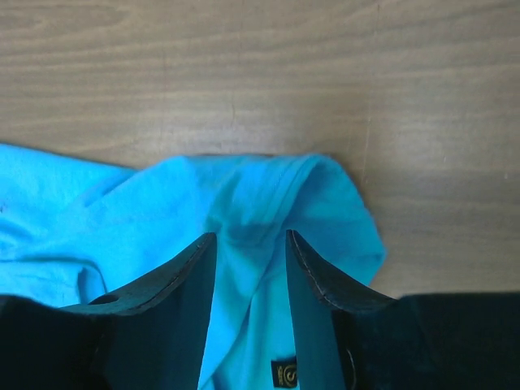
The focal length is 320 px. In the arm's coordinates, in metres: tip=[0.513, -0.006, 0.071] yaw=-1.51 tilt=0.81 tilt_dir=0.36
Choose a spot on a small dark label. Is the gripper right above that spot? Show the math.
Small dark label: at (284, 370)
Going straight down, the gripper lands at: (262, 230)
Offset right in the picture ≈ 0.008 m
Offset up in the picture ≈ -0.090 m
Picture right, in the arm's axes = (cos(yaw), sin(yaw)) = (cos(-1.51), sin(-1.51)) = (0.061, -0.998)
Picture up, in the arm's axes = (-sin(yaw), cos(yaw)) = (0.998, 0.061)
Move = offset right · picture right + offset up · picture up = 0.008 · (0.061, -0.998) + (-0.090) · (0.998, 0.061) = (-0.089, -0.013) m
New position = tip + move = (0.513, -0.006) + (-0.089, -0.013) = (0.424, -0.019) m
Length of the move = √((-0.089)² + (-0.013)²) = 0.090 m
Lined up (within 0.02 m)? 0.090 ≥ 0.02, so no
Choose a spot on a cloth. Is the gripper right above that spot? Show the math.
Cloth: at (87, 227)
Going straight down, the gripper lands at: (262, 230)
Offset right in the picture ≈ -0.115 m
Offset up in the picture ≈ -0.004 m
Picture right, in the arm's axes = (cos(yaw), sin(yaw)) = (cos(-1.51), sin(-1.51)) = (0.061, -0.998)
Picture up, in the arm's axes = (-sin(yaw), cos(yaw)) = (0.998, 0.061)
Move = offset right · picture right + offset up · picture up = -0.115 · (0.061, -0.998) + (-0.004) · (0.998, 0.061) = (-0.011, 0.115) m
New position = tip + move = (0.513, -0.006) + (-0.011, 0.115) = (0.502, 0.109) m
Length of the move = √((-0.011)² + 0.115²) = 0.116 m
Lined up (within 0.02 m)? 0.116 ≥ 0.02, so no
